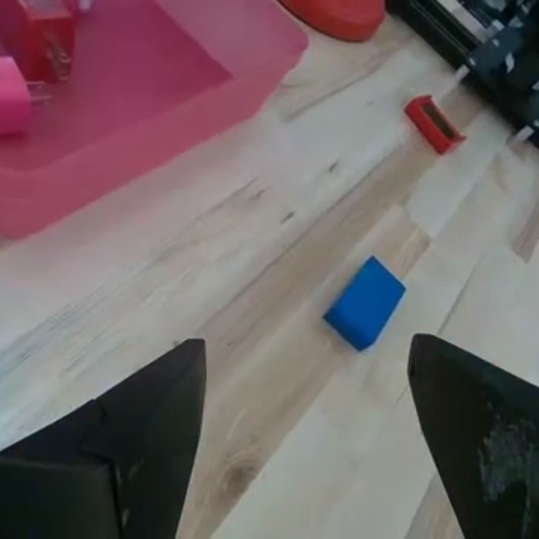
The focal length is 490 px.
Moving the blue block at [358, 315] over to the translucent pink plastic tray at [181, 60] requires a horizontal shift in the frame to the left.
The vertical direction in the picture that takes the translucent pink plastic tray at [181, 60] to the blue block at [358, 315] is down.
